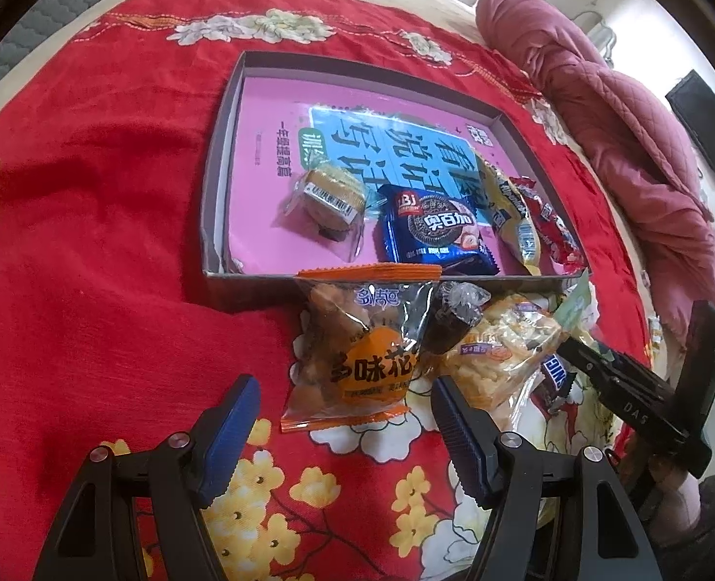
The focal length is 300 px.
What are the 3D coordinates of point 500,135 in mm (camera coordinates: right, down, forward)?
(174, -188, 300)

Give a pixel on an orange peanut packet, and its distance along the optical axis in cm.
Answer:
[359, 351], 11.8 cm

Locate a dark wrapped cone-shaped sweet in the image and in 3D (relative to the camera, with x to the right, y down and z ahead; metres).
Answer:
(451, 323), at (0.044, 0.015, 0.136)

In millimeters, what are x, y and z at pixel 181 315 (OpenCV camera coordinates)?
(-78, 10, 117)

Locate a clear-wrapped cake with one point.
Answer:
(327, 197)

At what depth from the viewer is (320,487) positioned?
116 mm

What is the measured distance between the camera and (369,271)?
0.127 m

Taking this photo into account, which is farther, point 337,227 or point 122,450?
point 337,227

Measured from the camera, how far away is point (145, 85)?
0.159 m

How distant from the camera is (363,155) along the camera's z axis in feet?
0.689

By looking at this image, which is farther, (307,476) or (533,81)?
(533,81)

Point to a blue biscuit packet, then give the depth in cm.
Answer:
(435, 228), 17.0 cm

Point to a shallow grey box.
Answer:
(218,161)

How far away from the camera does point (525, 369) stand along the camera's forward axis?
14.5cm

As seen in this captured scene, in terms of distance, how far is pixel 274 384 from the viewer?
13.2 centimetres

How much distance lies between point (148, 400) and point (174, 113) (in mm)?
193

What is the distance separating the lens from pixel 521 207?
0.208 m

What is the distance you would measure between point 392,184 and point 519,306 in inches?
4.72

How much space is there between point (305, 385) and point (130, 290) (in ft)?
0.323

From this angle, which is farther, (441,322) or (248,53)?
(248,53)

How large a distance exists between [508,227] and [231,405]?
0.741 ft

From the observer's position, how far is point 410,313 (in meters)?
0.136
